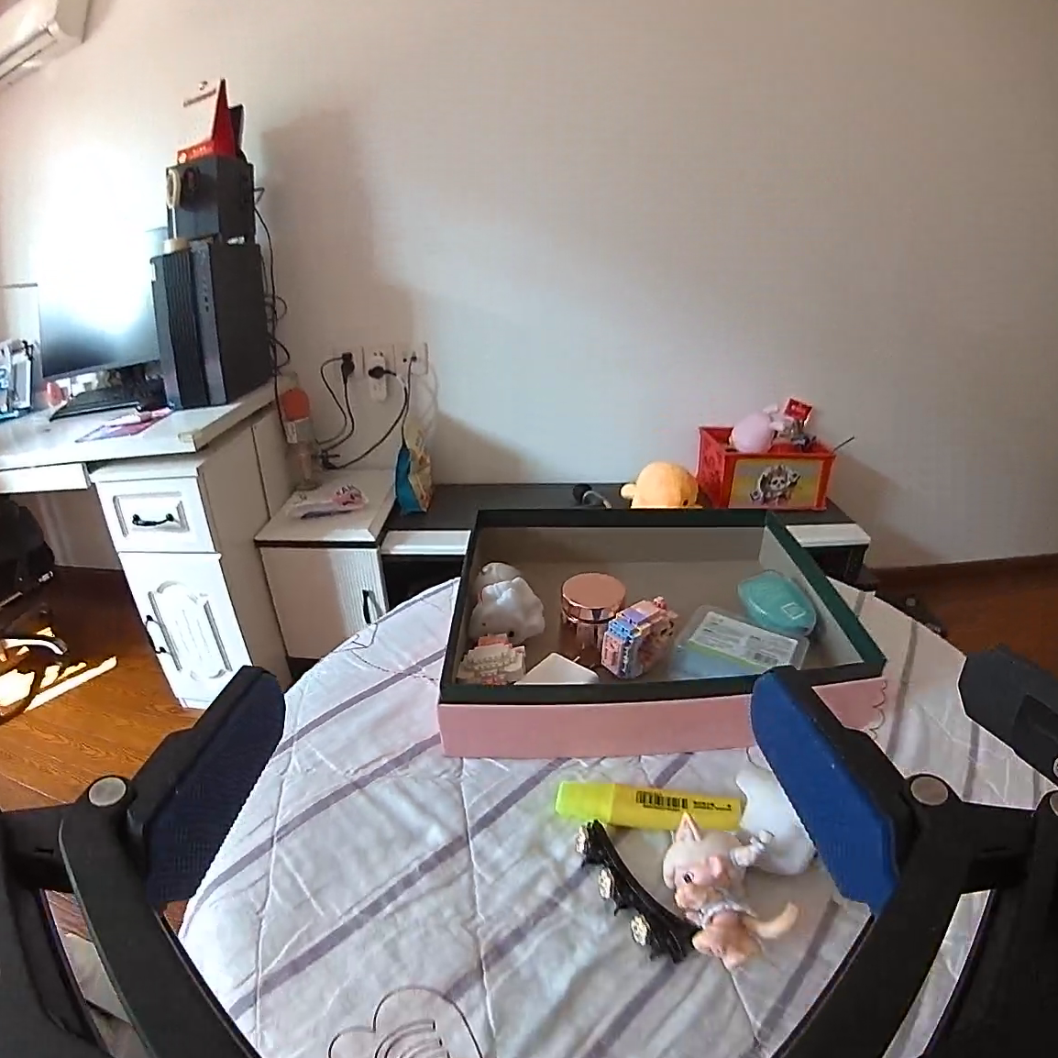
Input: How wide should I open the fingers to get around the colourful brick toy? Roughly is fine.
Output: approx. 60 mm
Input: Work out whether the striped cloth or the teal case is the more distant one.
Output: the teal case
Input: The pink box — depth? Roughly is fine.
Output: approx. 308 mm
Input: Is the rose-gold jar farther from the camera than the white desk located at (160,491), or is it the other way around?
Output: the white desk
